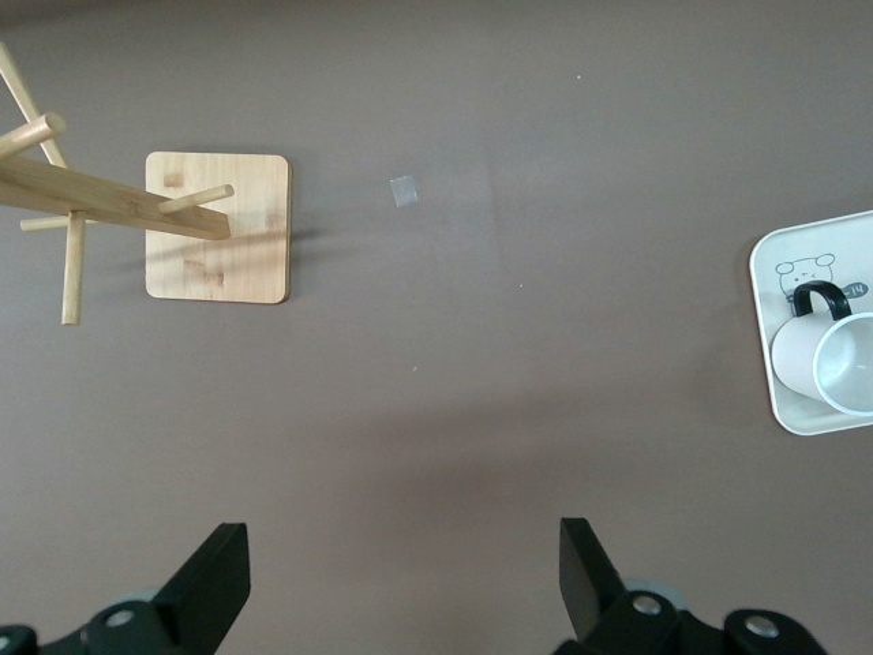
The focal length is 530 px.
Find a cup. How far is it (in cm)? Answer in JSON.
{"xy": [840, 355], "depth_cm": 55.0}
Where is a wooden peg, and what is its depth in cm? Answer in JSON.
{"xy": [223, 191], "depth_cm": 41.8}
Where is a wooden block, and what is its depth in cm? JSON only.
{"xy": [243, 266], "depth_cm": 58.2}
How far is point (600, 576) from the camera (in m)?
0.117
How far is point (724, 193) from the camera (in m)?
0.547
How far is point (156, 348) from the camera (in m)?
0.606
